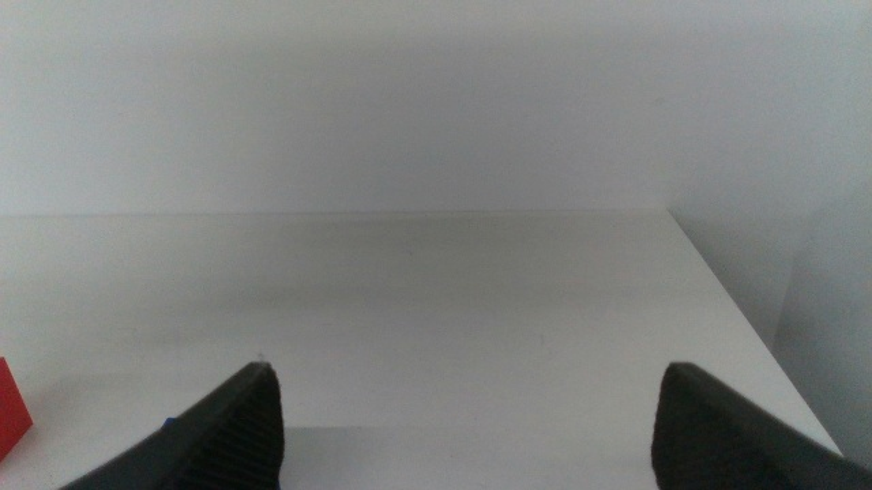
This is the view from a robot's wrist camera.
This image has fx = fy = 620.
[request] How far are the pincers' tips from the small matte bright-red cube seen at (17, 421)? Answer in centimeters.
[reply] Distance is 36.5 centimeters.
